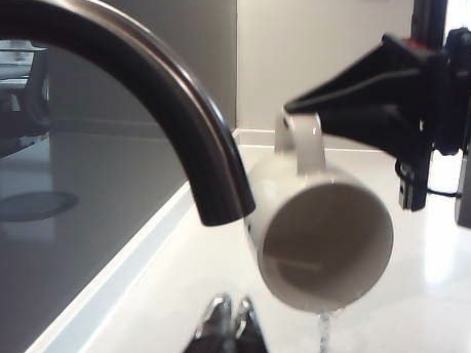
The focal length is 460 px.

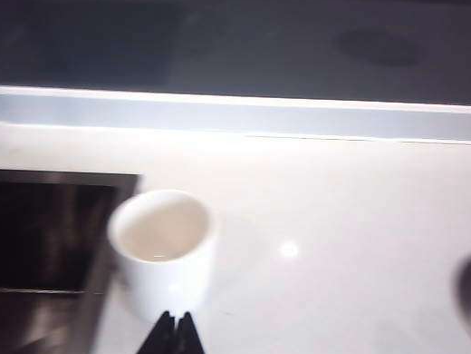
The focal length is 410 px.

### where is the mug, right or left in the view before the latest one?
Right.

